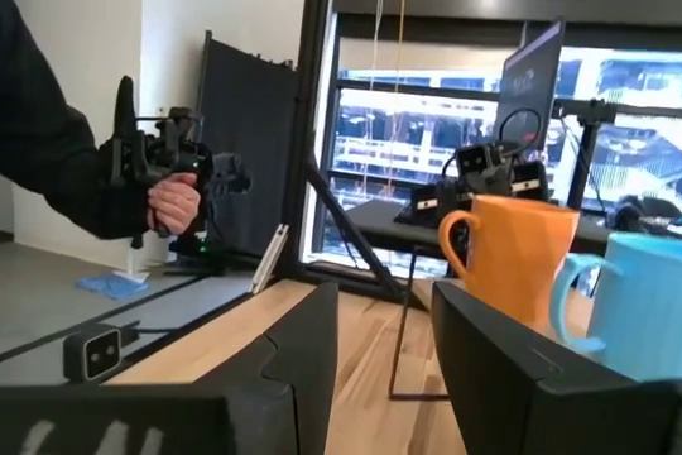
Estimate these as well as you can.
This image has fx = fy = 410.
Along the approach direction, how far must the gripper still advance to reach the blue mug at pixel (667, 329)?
9.9 cm.
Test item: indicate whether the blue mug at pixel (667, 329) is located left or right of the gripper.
Right, that's it.
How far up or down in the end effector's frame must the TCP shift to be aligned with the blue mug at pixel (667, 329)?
You'd move 7.7 cm down.
